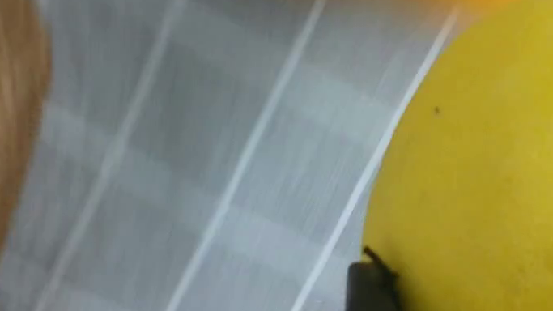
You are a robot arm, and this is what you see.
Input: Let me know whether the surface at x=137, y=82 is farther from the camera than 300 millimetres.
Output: No
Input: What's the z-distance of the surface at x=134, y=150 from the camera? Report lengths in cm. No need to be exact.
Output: Roughly 24 centimetres
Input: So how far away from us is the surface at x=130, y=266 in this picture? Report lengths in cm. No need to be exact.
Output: Roughly 25 centimetres
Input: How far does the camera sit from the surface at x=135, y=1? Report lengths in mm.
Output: Roughly 232 millimetres
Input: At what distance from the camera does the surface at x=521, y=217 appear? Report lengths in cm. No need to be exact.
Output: Roughly 9 centimetres
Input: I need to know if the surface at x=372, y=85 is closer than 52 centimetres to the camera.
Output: Yes
